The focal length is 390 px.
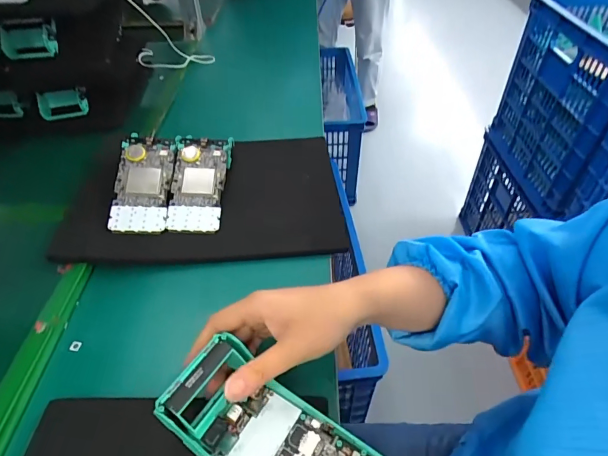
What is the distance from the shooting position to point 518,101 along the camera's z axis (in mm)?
1139

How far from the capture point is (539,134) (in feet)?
3.33

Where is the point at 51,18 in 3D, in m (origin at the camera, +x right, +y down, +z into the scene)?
(-0.363, -0.302, 0.560)

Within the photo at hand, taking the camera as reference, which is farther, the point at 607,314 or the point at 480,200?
the point at 480,200

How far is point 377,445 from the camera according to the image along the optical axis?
47.4 cm

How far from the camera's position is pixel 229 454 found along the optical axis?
11.91 inches

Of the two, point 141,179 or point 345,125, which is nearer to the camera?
point 141,179

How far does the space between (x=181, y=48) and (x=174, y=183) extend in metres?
0.43

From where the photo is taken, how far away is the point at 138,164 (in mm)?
511

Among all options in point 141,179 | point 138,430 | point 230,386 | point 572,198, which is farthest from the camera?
point 572,198

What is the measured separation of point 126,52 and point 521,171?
3.442 ft

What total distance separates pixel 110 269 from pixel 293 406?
0.27m

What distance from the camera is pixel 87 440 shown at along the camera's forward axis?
12.75 inches

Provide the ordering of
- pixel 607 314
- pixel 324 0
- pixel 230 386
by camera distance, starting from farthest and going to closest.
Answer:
pixel 324 0
pixel 230 386
pixel 607 314

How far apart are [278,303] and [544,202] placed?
951 millimetres

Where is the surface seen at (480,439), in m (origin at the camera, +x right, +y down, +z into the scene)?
(0.171, 0.205, 0.379)

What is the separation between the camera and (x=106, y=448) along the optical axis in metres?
0.32

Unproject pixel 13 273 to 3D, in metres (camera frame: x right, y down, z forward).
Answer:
(-0.336, 0.052, 0.450)

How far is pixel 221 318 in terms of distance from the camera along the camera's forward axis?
33.1 cm

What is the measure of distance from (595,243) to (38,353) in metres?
0.50

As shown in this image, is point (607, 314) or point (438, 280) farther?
point (438, 280)

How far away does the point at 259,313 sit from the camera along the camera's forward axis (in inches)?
12.75

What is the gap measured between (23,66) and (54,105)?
66 millimetres
